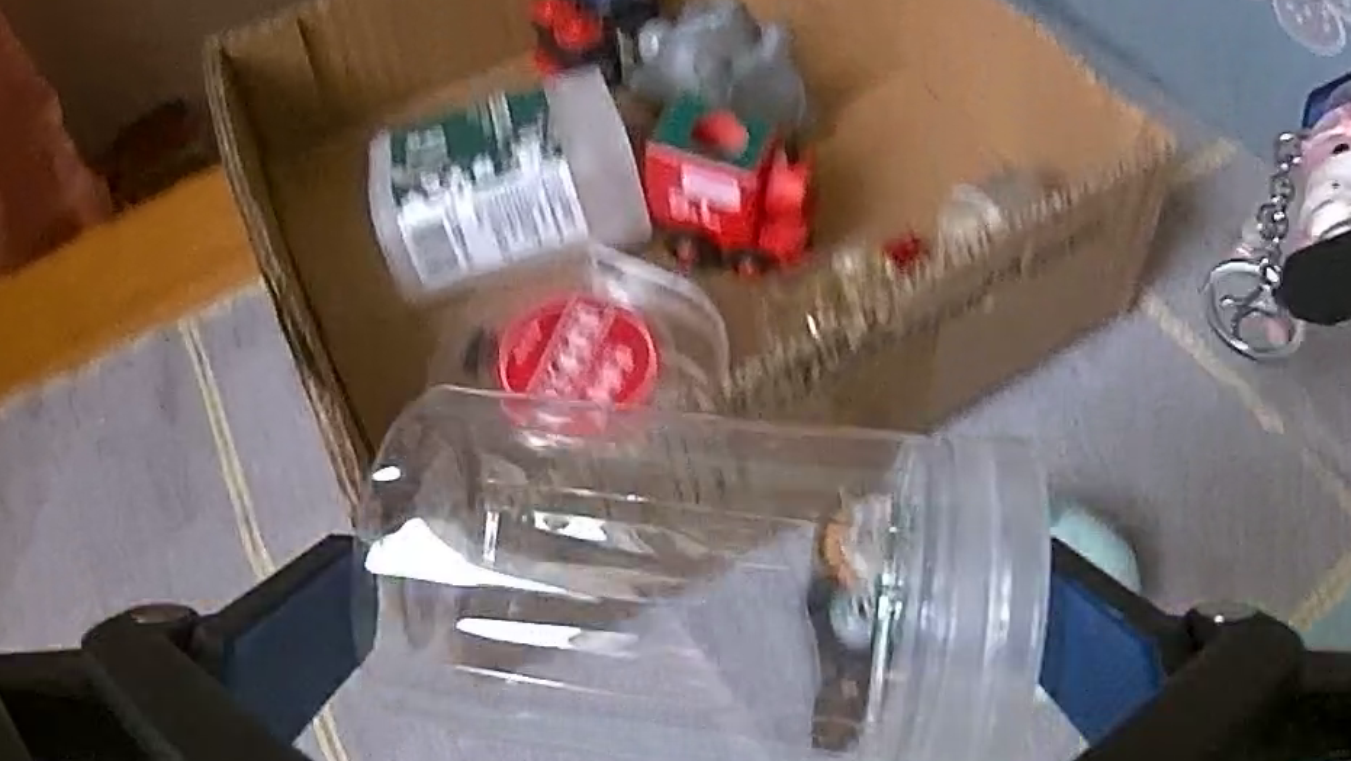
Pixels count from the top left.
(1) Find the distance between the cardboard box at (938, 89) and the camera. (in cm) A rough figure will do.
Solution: ~40 cm
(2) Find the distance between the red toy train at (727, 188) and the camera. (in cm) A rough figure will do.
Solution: ~32 cm
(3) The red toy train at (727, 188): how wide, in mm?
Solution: ~50 mm
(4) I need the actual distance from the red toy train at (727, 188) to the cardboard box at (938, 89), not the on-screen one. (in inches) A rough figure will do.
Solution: ~5 in
